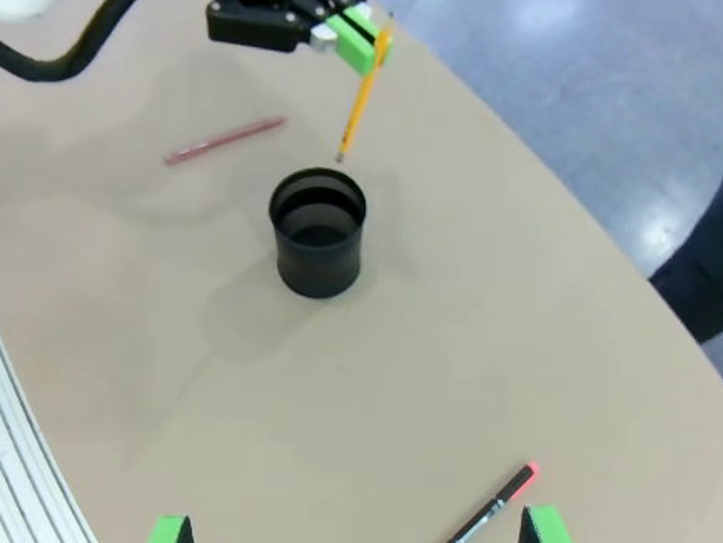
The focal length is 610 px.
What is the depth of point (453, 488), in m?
0.524
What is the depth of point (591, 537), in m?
0.510
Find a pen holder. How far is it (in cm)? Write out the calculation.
Position in the image: (316, 206)
Edges: (317, 169), (317, 298)
Size in pixels = 298 - 169 = 129 px
Actual size ≈ 12.0 cm
Depth = focal length * actual size / size in pixels = 610 * 12.0 / 129 = 56.7 cm
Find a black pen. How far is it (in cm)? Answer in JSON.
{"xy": [526, 473], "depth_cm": 52.0}
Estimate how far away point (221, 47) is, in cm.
69.7
